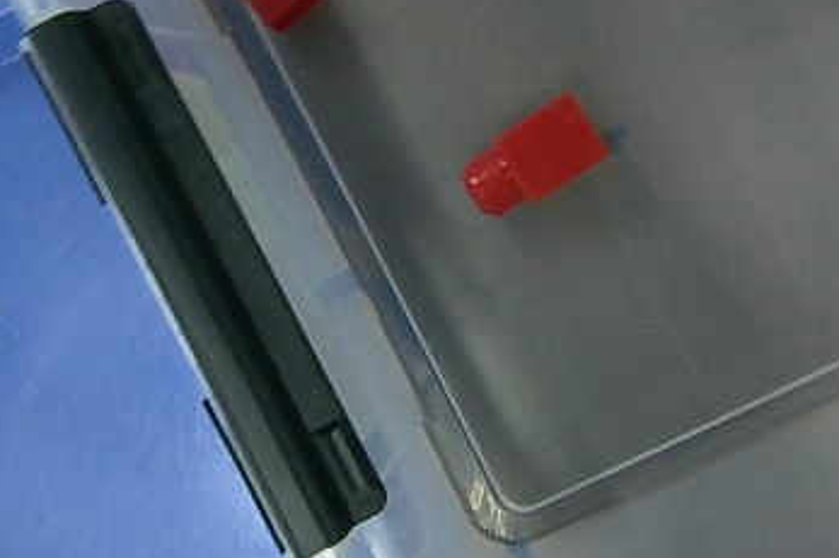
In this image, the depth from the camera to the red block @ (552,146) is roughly 45.8 cm.
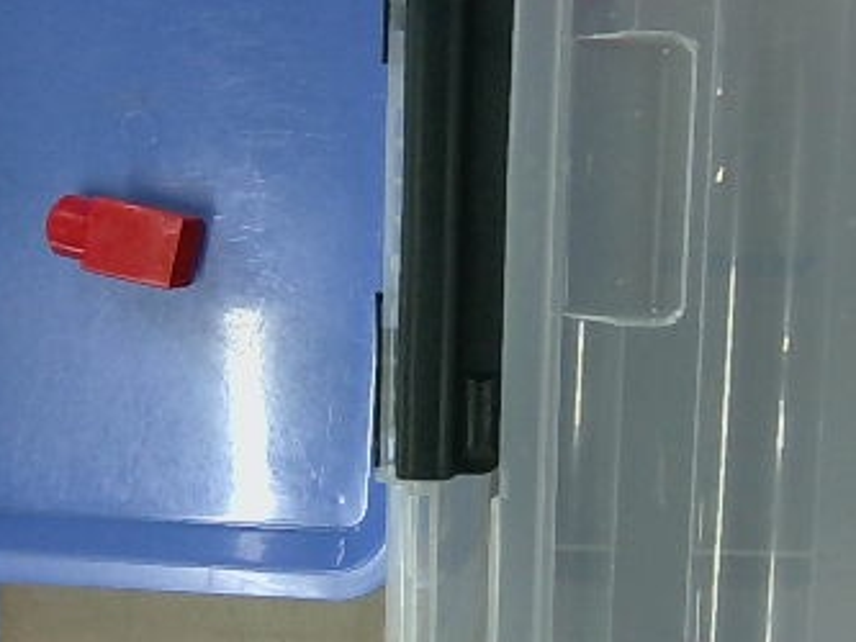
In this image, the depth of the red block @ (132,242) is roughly 49.1 cm.
